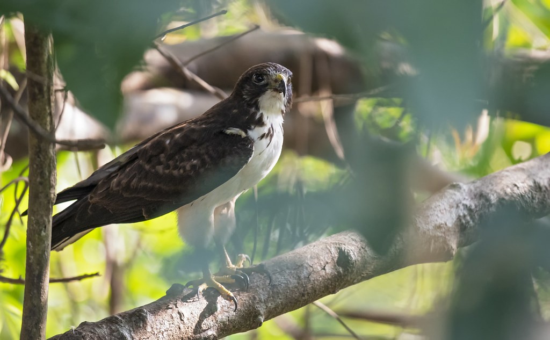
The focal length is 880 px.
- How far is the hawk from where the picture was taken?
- 1.103 metres
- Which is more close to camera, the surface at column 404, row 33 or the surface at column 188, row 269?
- the surface at column 404, row 33
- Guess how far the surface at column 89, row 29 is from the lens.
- 0.526 metres
